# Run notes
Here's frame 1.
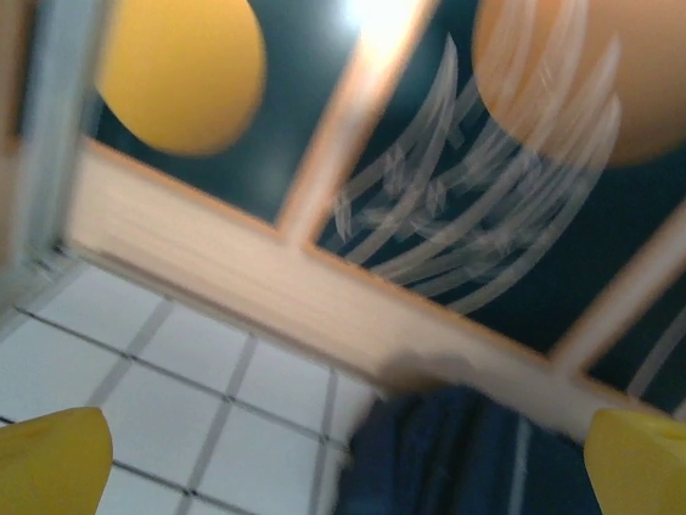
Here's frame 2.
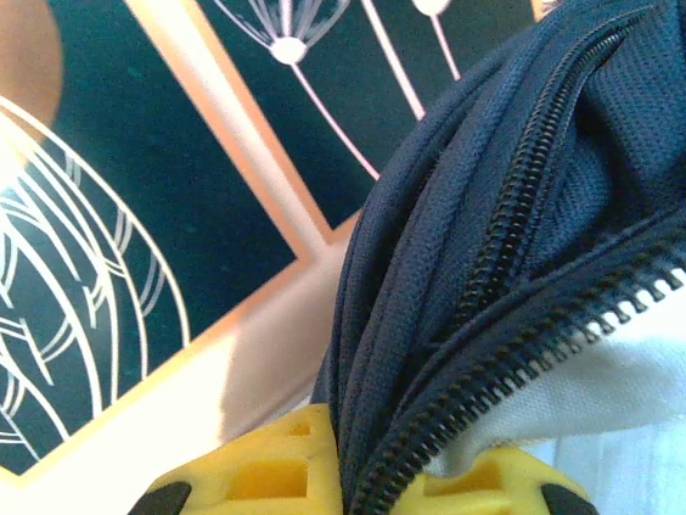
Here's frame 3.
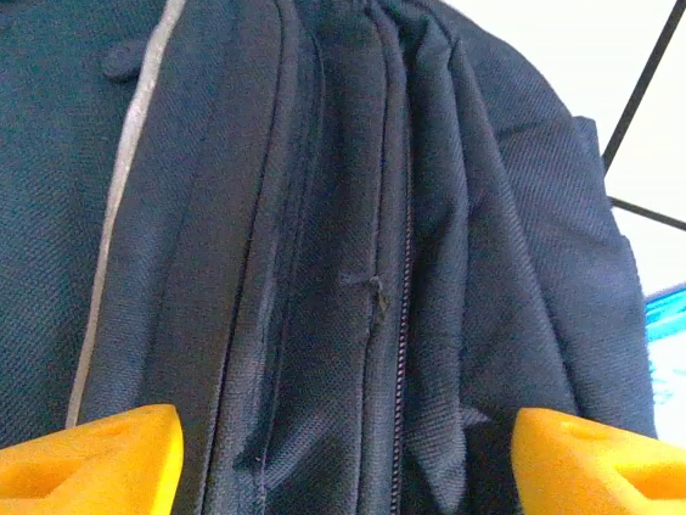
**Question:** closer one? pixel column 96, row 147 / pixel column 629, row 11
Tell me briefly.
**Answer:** Pixel column 96, row 147.

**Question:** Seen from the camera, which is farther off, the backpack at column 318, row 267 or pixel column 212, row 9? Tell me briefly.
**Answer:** Pixel column 212, row 9, by depth.

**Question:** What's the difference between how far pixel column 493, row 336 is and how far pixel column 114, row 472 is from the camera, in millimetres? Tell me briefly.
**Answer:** Around 37 mm deeper.

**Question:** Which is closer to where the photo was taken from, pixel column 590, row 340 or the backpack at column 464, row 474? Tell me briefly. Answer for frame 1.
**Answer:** That would be the backpack at column 464, row 474.

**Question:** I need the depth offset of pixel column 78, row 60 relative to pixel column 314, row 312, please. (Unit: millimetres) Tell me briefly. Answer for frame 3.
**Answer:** Around 49 mm, I think.

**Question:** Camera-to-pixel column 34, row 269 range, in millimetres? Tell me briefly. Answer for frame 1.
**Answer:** Maybe 490 mm.

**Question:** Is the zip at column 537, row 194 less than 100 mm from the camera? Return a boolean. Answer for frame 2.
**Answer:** True

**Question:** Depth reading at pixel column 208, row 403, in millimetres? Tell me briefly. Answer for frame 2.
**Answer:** Close to 469 mm.

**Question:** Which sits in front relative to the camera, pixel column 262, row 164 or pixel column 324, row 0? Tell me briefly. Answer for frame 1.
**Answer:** Pixel column 324, row 0 is closer to the camera.

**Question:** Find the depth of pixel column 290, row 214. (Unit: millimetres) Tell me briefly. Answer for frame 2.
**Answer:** I'd say 447 mm.

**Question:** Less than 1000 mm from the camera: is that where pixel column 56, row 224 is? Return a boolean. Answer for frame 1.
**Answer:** True

